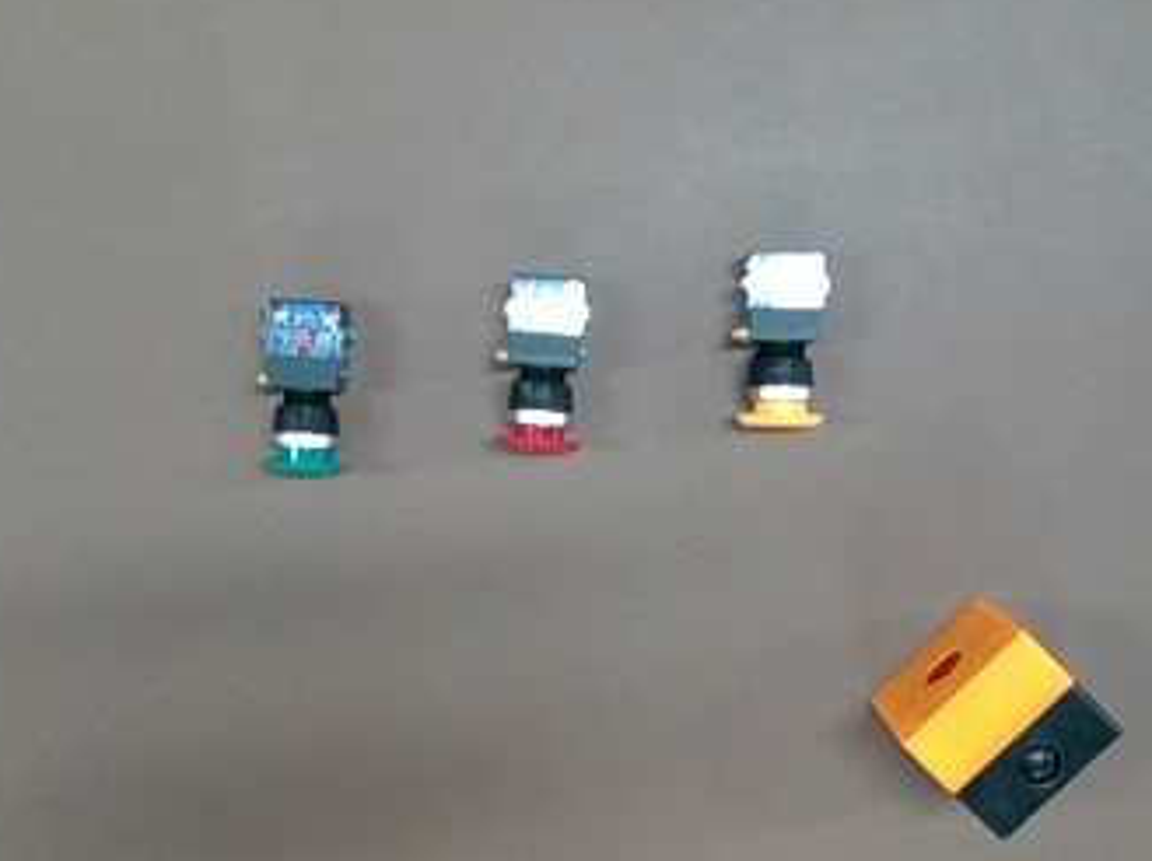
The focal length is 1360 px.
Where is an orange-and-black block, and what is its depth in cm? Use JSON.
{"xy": [989, 712], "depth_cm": 58.0}
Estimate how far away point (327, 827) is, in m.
0.677
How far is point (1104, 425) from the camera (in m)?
0.631
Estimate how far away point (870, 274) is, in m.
0.620
